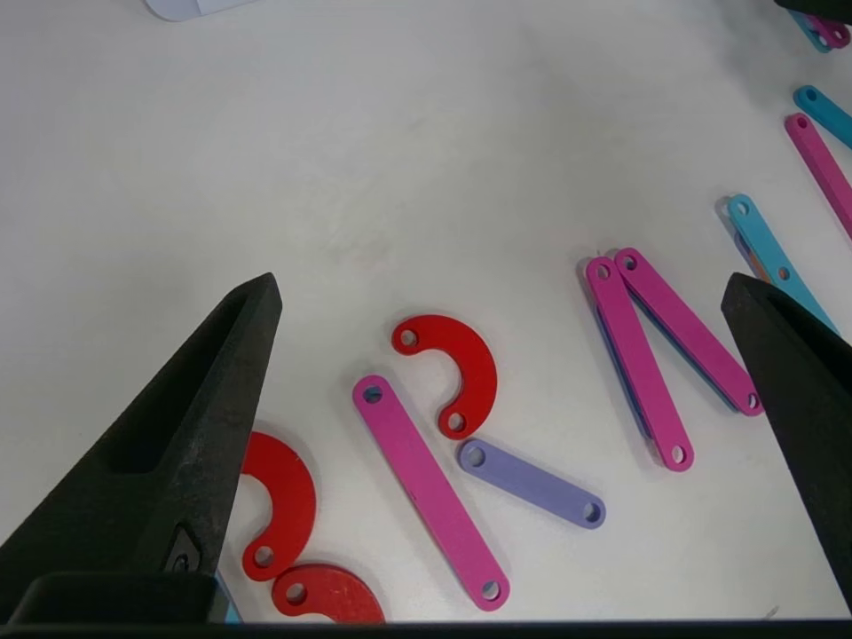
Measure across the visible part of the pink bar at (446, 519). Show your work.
Actual span ≈ 13.0 cm
Edges: (362, 380), (499, 606)
Apparent span = √((499 − 362)² + (606 − 380)²) = 264 px
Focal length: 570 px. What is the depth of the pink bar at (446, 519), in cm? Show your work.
Depth = focal length × actual span ÷ apparent span = 570 × 13.0 ÷ 264 = 28.1 cm
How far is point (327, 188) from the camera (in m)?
0.32
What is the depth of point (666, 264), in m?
0.36
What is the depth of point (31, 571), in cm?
6.1
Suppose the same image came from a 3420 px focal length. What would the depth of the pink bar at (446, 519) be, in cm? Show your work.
Depth = focal length × actual span ÷ apparent span = 3420 × 13.0 ÷ 264 = 168.4 cm
